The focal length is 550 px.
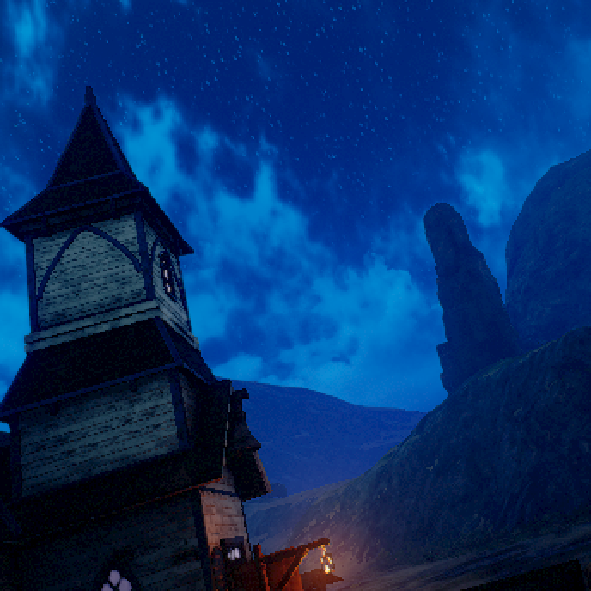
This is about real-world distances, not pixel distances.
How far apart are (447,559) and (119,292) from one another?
27.2m

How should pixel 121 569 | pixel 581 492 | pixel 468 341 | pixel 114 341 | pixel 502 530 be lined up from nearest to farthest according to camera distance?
pixel 121 569 < pixel 114 341 < pixel 581 492 < pixel 502 530 < pixel 468 341

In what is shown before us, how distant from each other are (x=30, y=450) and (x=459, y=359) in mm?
63227

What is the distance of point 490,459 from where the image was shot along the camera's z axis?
4482cm

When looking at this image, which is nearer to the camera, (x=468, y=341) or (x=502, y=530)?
(x=502, y=530)

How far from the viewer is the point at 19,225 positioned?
1718cm

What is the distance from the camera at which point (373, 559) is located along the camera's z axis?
151 ft

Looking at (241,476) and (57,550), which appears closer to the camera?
(57,550)

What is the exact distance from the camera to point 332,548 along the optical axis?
170 ft

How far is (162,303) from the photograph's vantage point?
54.3ft

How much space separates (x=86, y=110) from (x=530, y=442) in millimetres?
35089

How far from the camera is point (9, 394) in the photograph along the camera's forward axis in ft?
48.7

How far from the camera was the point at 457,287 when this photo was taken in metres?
73.3

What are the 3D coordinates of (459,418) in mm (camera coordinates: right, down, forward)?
(16724, 12448, 53682)

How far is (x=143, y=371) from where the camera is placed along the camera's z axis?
46.9 feet

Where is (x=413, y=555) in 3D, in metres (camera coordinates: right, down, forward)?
(9.31, 20.25, 41.97)

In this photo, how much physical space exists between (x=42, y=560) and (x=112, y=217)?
8.84m

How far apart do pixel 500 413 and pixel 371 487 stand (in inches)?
722

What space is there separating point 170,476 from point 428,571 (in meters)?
22.1

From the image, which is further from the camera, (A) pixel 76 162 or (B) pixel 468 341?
(B) pixel 468 341

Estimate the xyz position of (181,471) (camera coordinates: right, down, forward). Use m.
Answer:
(-2.44, 3.94, 12.93)

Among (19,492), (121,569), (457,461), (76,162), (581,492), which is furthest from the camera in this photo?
(457,461)

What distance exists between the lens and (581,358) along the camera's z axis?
41372 millimetres
